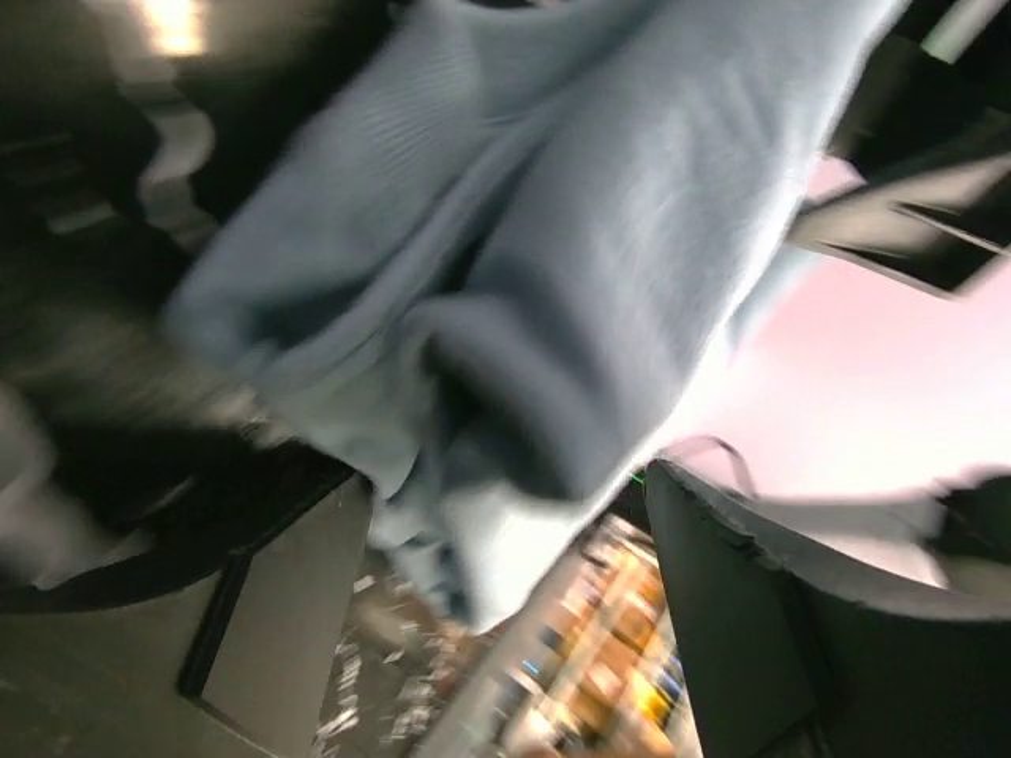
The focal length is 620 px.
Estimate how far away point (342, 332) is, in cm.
8.9
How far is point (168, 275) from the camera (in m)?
0.079
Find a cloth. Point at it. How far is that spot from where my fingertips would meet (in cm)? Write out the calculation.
Where the fingertips would meet: at (499, 464), depth ≈ 14.9 cm
Cloth: at (490, 264), depth ≈ 9.2 cm
Forward = object depth - fingertip depth = 9.2 - 14.9 = -5.7 cm
Right of the fingertips ≈ -0.1 cm
Down from the fingertips ≈ -3.7 cm
Distance = √(forward² + right² + down²) = √((-5.7)² + (-0.1)² + (-3.7)²) = 6.8 cm
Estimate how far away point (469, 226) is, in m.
0.095
